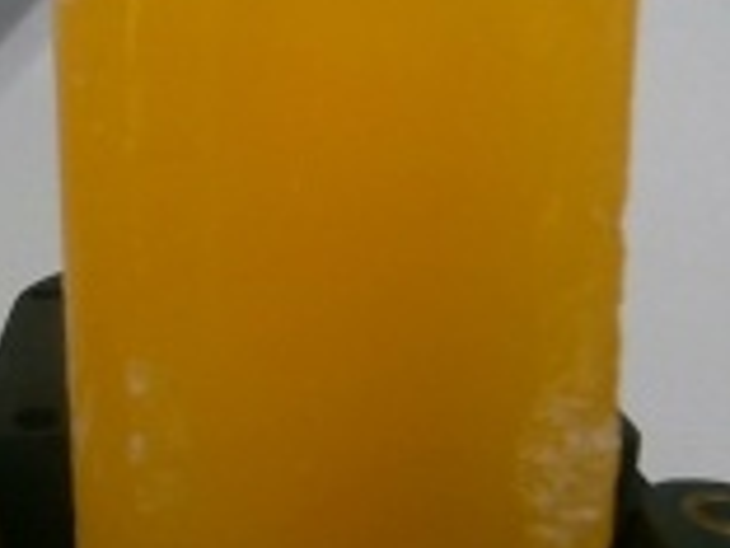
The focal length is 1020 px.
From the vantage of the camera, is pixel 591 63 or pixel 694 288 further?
pixel 694 288

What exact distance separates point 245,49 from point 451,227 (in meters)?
0.02

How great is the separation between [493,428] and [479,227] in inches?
0.55

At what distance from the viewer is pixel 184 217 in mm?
67

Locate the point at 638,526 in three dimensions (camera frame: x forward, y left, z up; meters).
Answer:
(0.081, -0.021, -0.020)

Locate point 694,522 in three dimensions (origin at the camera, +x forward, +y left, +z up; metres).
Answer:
(0.081, -0.025, -0.019)

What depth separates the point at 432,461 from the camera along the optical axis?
0.234 ft

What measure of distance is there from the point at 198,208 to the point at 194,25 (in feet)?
0.04

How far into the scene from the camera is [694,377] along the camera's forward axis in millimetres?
240

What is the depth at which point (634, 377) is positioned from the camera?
0.24 meters

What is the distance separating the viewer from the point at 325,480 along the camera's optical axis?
0.07 m

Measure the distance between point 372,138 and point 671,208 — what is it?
0.20m

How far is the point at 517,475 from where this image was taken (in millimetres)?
73

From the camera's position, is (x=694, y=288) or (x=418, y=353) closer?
(x=418, y=353)

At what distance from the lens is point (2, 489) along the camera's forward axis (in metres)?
0.08

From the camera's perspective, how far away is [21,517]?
3.17 inches

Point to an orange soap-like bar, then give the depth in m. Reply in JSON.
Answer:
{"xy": [348, 428], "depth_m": 0.070}
